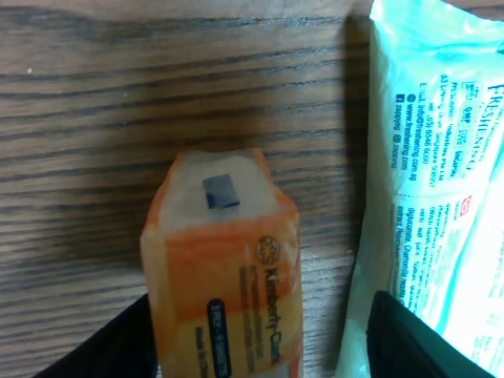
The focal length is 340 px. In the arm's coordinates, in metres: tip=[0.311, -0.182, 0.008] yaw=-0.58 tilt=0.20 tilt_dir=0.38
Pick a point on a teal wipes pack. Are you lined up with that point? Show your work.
Teal wipes pack: at (479, 180)
Going straight down, the gripper lands at: (251, 278)
Offset right in the picture ≈ 0.055 m
Offset up in the picture ≈ 0.038 m
Picture right, in the arm's axes = (cos(yaw), sin(yaw)) = (cos(-0.58), sin(-0.58)) = (0.836, -0.548)
Picture up, in the arm's axes = (-sin(yaw), cos(yaw)) = (0.548, 0.836)
Move = offset right × picture right + offset up × picture up = 0.055 × (0.836, -0.548) + 0.038 × (0.548, 0.836) = (0.067, 0.002) m
New position = tip + move = (0.311, -0.182) + (0.067, 0.002) = (0.378, -0.180) m
Length of the move = √(0.067² + 0.002²) = 0.067 m
Lined up (within 0.02 m)? 0.067 ≥ 0.02, so no
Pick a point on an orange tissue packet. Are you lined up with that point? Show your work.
Orange tissue packet: at (223, 274)
Going straight down, the gripper lands at: (251, 278)
Offset right in the picture ≈ -0.008 m
Offset up in the picture ≈ 0.029 m
Picture right, in the arm's axes = (cos(yaw), sin(yaw)) = (cos(-0.58), sin(-0.58)) = (0.836, -0.548)
Picture up, in the arm's axes = (-sin(yaw), cos(yaw)) = (0.548, 0.836)
Move = offset right × picture right + offset up × picture up = -0.008 × (0.836, -0.548) + 0.029 × (0.548, 0.836) = (0.009, 0.029) m
New position = tip + move = (0.311, -0.182) + (0.009, 0.029) = (0.320, -0.153) m
Length of the move = √(0.009² + 0.029²) = 0.030 m
Lined up (within 0.02 m)? 0.030 ≥ 0.02, so no
